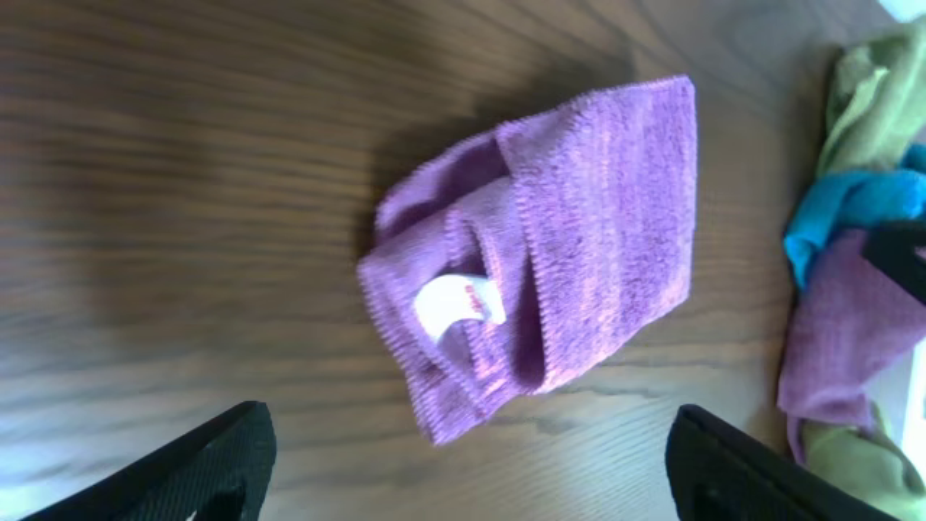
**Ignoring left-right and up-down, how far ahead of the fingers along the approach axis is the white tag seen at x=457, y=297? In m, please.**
0.077 metres.

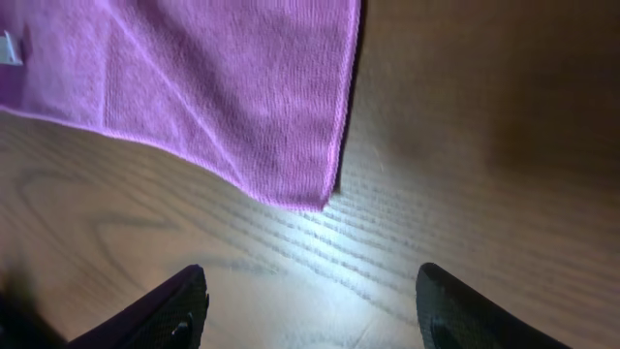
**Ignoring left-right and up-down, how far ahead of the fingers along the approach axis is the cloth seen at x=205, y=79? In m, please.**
0.098 metres.

